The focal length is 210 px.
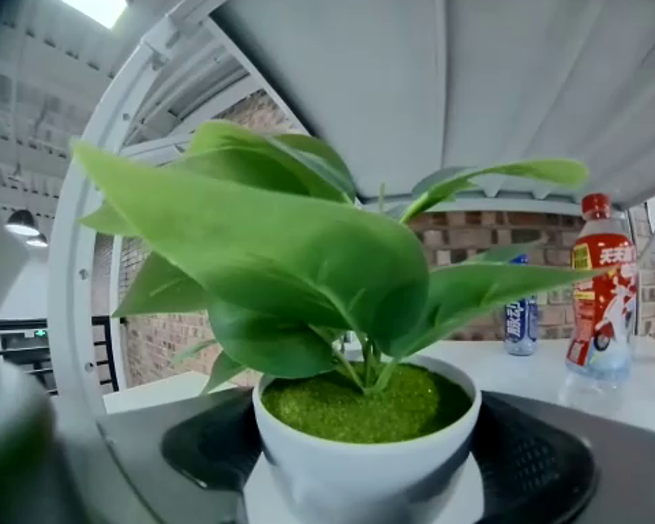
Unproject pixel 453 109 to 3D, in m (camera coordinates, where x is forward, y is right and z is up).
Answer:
(0.250, 0.181, 0.246)

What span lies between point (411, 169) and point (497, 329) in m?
0.502

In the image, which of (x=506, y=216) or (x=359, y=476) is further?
(x=506, y=216)

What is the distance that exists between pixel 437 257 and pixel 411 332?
22.93 inches

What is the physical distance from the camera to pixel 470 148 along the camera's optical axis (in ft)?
1.062

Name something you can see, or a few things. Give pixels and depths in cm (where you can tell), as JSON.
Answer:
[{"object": "potted plant", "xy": [366, 416], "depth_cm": 5.5}, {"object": "red bottle", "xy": [602, 292]}]

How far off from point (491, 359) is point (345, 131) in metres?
0.525

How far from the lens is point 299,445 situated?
0.137 feet

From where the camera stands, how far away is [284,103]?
28.1 cm

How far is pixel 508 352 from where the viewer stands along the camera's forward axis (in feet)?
0.972

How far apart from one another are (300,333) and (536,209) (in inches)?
28.06

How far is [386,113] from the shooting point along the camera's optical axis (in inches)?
11.42

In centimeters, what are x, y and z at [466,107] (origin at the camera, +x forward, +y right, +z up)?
(23.7, 19.6, 24.8)

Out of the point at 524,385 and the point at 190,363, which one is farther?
the point at 190,363

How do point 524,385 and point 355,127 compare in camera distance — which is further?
point 355,127

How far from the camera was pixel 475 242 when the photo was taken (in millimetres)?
511

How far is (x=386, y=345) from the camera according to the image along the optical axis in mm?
59

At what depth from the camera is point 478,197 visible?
1.546 ft
